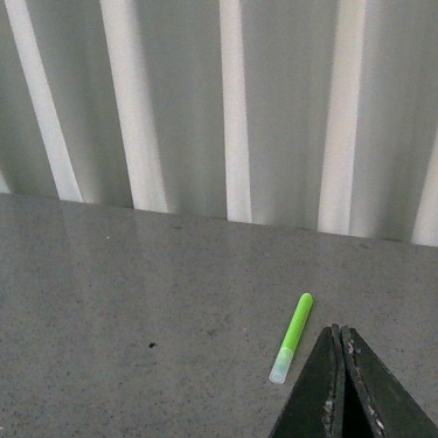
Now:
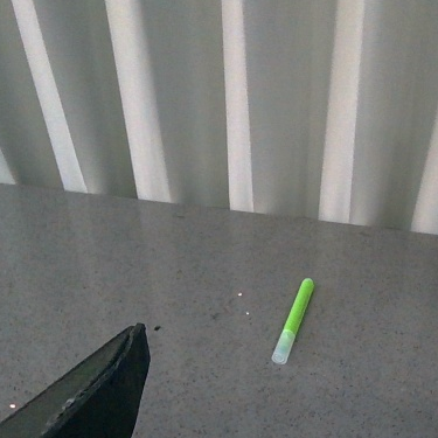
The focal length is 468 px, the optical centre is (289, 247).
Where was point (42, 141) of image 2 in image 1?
[37, 150]
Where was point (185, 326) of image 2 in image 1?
[180, 343]
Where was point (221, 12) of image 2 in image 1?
[219, 20]
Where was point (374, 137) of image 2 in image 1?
[374, 148]
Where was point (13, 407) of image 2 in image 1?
[1, 429]
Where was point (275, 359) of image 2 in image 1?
[272, 378]
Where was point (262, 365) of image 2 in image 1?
[259, 384]
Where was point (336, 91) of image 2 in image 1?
[336, 101]
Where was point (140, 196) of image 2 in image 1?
[137, 206]
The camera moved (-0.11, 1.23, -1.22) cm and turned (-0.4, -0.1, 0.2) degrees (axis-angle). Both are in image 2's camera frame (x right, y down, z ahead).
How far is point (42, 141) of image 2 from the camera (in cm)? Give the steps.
In image 1: (37, 150)
Lens distortion: small
Corrected for the turn = (37, 150) rotated by (0.4, 0.1, -0.2) degrees = (37, 148)
Disparity in y = 148 - 141 = 7 px, too small to triangulate
Depth ~ 76.2 cm
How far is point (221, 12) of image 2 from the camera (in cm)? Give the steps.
In image 1: (219, 20)
Lens distortion: small
Corrected for the turn = (219, 20) rotated by (0.4, 0.1, -0.2) degrees = (219, 16)
Disparity in y = 16 - 12 = 4 px, too small to triangulate
Depth ~ 59.9 cm
